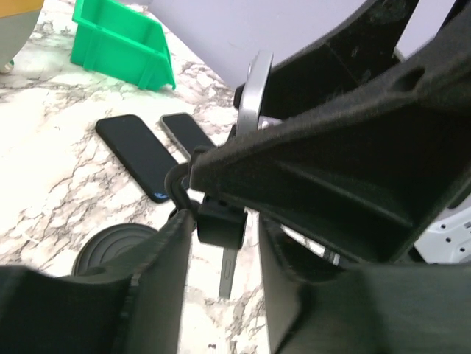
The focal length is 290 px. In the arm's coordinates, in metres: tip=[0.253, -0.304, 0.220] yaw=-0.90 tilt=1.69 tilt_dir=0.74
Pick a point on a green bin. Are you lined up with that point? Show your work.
Green bin: at (120, 43)
Spot straight below the gripper: (114, 339)
Gap right in the image ≈ -0.136 m, after correcting for the viewing angle (in raw pixels, the point is right of the landing spot)
Gap up in the image ≈ 0.381 m
Image right, in the arm's axes = (cos(yaw), sin(yaw)) = (cos(-0.90), sin(-0.90)) = (0.622, -0.783)
Image up, in the arm's axes = (-sin(yaw), cos(yaw)) = (0.783, 0.622)
Move = gap right * image right + gap up * image up = -0.136 * (0.622, -0.783) + 0.381 * (0.783, 0.622) = (0.214, 0.343) m
New position = tip + move = (0.253, -0.304) + (0.214, 0.343) = (0.467, 0.039) m
Distance to move = sqrt(0.214^2 + 0.343^2) = 0.404 m
Lined up (within 0.02 m)? 0.404 >= 0.02, so no
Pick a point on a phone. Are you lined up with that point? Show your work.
Phone: at (146, 158)
Spot straight below the gripper: (114, 339)
Gap right in the image ≈ -0.031 m, after correcting for the viewing angle (in raw pixels, the point is right of the landing spot)
Gap up in the image ≈ 0.228 m
Image right, in the arm's axes = (cos(yaw), sin(yaw)) = (cos(-0.90), sin(-0.90)) = (0.622, -0.783)
Image up, in the arm's axes = (-sin(yaw), cos(yaw)) = (0.783, 0.622)
Move = gap right * image right + gap up * image up = -0.031 * (0.622, -0.783) + 0.228 * (0.783, 0.622) = (0.159, 0.166) m
New position = tip + move = (0.253, -0.304) + (0.159, 0.166) = (0.412, -0.138) m
Distance to move = sqrt(0.159^2 + 0.166^2) = 0.230 m
Lined up (within 0.02 m)? 0.230 >= 0.02, so no
